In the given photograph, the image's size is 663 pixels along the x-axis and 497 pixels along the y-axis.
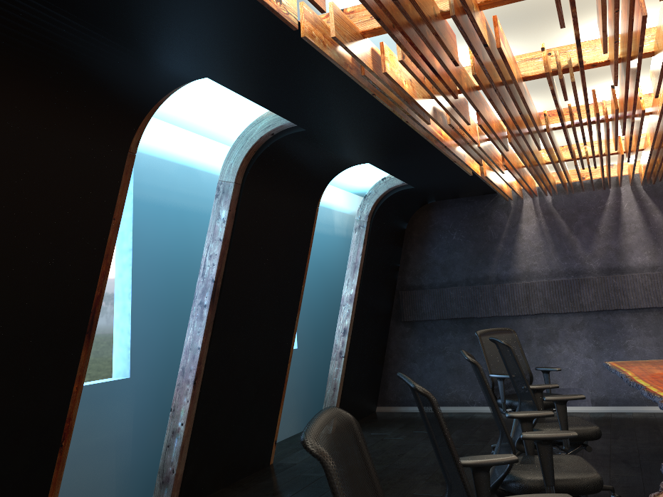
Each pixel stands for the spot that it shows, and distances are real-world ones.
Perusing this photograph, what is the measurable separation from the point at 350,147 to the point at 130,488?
3562 millimetres

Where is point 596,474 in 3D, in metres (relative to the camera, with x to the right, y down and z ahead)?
(1.42, 1.19, 3.61)

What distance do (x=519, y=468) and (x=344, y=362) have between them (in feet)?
15.6

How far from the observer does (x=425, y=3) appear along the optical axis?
3.02m

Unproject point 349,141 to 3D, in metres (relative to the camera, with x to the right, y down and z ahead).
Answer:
(0.17, -0.99, 5.76)

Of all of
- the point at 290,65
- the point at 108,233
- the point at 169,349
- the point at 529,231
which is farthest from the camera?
the point at 529,231

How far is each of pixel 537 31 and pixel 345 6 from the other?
5.48ft

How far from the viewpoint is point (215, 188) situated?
7.28 m

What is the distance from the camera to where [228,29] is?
3.27 metres

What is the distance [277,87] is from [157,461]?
12.3 ft

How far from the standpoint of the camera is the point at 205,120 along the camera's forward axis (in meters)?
6.53

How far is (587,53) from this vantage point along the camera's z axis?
14.1 ft

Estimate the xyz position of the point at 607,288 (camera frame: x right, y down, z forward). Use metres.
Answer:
(3.76, 0.53, 8.73)

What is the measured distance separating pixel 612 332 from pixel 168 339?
19.3ft

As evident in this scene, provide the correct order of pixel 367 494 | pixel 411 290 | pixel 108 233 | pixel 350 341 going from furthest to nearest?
pixel 411 290 > pixel 350 341 > pixel 108 233 > pixel 367 494

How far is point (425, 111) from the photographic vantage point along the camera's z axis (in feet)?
15.0

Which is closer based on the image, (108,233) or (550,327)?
(108,233)

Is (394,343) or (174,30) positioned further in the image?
(394,343)

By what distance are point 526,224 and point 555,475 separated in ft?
19.8

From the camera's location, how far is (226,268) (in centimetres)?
553

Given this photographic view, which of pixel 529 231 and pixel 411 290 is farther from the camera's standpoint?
pixel 411 290

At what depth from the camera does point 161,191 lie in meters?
6.36

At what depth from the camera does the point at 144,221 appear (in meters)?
6.10
